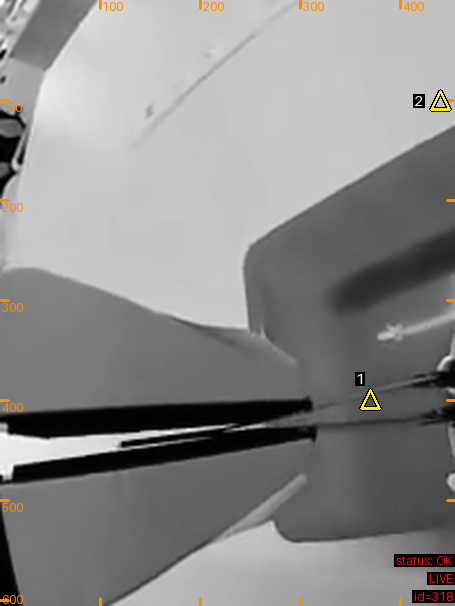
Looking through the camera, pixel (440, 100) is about 205 millimetres away.
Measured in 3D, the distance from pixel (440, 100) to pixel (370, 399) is 151 millimetres.
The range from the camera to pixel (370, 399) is 197 millimetres.
